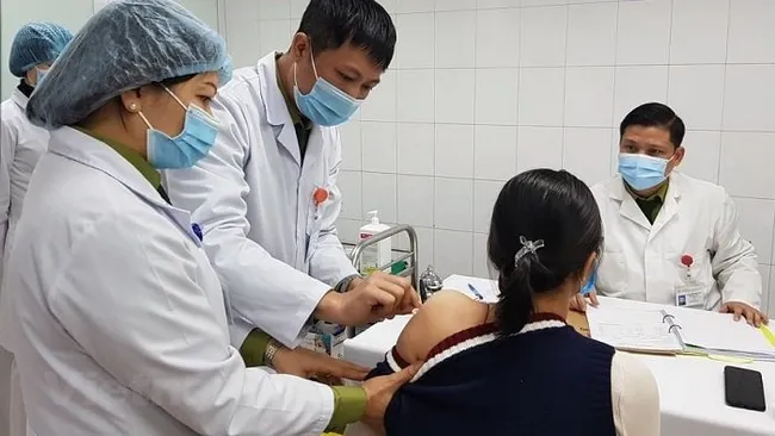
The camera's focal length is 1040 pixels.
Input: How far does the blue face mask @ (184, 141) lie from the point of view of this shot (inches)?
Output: 67.7 in from the camera.
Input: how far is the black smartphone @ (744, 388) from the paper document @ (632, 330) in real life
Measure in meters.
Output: Approximately 0.347 m.
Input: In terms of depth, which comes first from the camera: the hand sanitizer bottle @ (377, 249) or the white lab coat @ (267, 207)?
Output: The white lab coat is nearer.
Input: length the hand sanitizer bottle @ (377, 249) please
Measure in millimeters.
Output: Roughly 190 mm at its longest.
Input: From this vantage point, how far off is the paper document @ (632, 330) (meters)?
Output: It's roughly 2.397 m from the lens.
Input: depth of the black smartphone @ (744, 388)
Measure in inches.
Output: Depth: 82.6 in.
